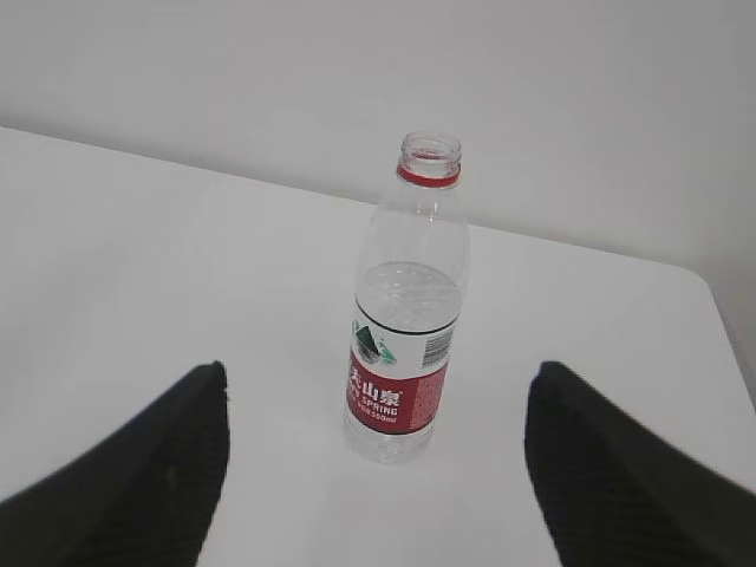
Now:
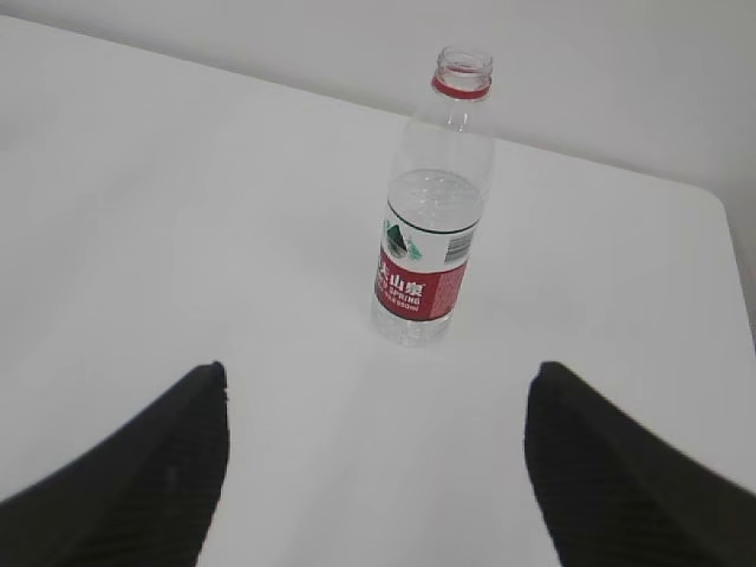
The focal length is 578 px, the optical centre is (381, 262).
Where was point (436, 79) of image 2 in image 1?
[401, 167]
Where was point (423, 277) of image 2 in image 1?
[399, 383]
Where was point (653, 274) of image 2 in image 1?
[649, 364]
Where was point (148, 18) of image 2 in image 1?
[107, 118]
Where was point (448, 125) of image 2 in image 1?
[417, 214]
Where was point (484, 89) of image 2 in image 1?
[454, 176]
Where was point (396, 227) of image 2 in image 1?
[366, 328]
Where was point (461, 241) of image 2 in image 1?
[439, 342]
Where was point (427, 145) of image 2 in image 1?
[395, 237]
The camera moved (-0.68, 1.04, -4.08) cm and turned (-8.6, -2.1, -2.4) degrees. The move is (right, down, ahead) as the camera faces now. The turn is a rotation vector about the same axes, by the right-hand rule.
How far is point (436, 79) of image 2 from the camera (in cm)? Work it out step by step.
Same point in image 1: (401, 167)
Lens distortion: small
Without the rotation = (401, 167) rotated by (8.6, 2.1, 2.4) degrees = (429, 76)
Shift in x = 429 - 436 = -7 px, too small to triangulate
Estimated depth ~ 31.5 cm
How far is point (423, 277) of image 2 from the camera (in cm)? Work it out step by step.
Same point in image 1: (399, 383)
Lens distortion: small
Without the rotation = (399, 383) rotated by (8.6, 2.1, 2.4) degrees = (417, 296)
Shift in y = 296 - 277 = 19 px
Pixels from centre = 296 - 262 = 34 px
Depth = (focal length * move down - pixels from centre * move ahead) / shift = (578 * 1.04 - 34 * (-4.08)) / 19 = (601.12 - (-138.72)) / 19 = 739.84 / 19 = 38.9 cm
